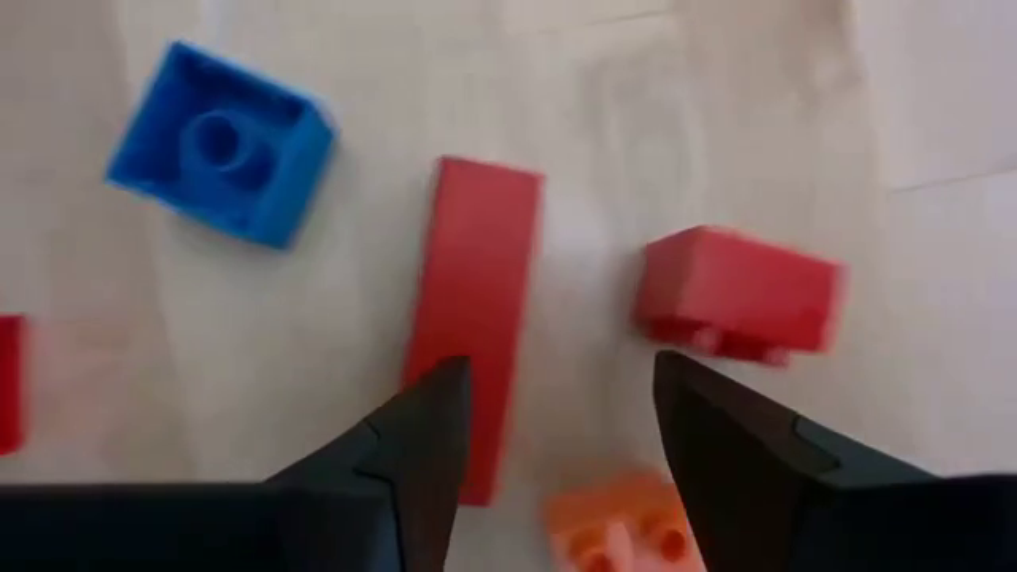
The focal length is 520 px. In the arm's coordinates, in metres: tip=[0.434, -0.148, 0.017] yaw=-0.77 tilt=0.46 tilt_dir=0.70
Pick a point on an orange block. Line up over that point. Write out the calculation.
Orange block: at (620, 531)
Going straight down, the gripper lands at: (549, 370)
Error right in the picture ≈ 0.013 m
Error up in the picture ≈ -0.032 m
Picture right, in the arm's axes = (cos(yaw), sin(yaw)) = (cos(-0.77), sin(-0.77)) = (0.718, -0.696)
Picture up, in the arm's axes = (-sin(yaw), cos(yaw)) = (0.696, 0.718)
Move = error right * picture right + error up * picture up = 0.013 * (0.718, -0.696) + (-0.032) * (0.696, 0.718) = (-0.013, -0.032) m
New position = tip + move = (0.434, -0.148) + (-0.013, -0.032) = (0.421, -0.180) m
Length of the move = sqrt((-0.013)^2 + (-0.032)^2) = 0.035 m
Lined up before moving (within 0.02 m)? 0.035 >= 0.02, so no
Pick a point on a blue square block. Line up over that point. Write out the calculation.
Blue square block: at (228, 140)
Going straight down, the gripper lands at: (549, 370)
Error right in the picture ≈ -0.070 m
Error up in the picture ≈ 0.049 m
Picture right, in the arm's axes = (cos(yaw), sin(yaw)) = (cos(-0.77), sin(-0.77)) = (0.718, -0.696)
Picture up, in the arm's axes = (-sin(yaw), cos(yaw)) = (0.696, 0.718)
Move = error right * picture right + error up * picture up = -0.070 * (0.718, -0.696) + 0.049 * (0.696, 0.718) = (-0.016, 0.084) m
New position = tip + move = (0.434, -0.148) + (-0.016, 0.084) = (0.418, -0.064) m
Length of the move = sqrt((-0.016)^2 + 0.084^2) = 0.086 m
Lined up before moving (within 0.02 m)? 0.086 >= 0.02, so no
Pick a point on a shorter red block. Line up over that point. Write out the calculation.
Shorter red block: at (11, 323)
Going straight down, the gripper lands at: (549, 370)
Error right in the picture ≈ -0.122 m
Error up in the picture ≈ 0.011 m
Picture right, in the arm's axes = (cos(yaw), sin(yaw)) = (cos(-0.77), sin(-0.77)) = (0.718, -0.696)
Picture up, in the arm's axes = (-sin(yaw), cos(yaw)) = (0.696, 0.718)
Move = error right * picture right + error up * picture up = -0.122 * (0.718, -0.696) + 0.011 * (0.696, 0.718) = (-0.080, 0.093) m
New position = tip + move = (0.434, -0.148) + (-0.080, 0.093) = (0.354, -0.055) m
Length of the move = sqrt((-0.080)^2 + 0.093^2) = 0.123 m
Lined up before moving (within 0.02 m)? 0.123 >= 0.02, so no
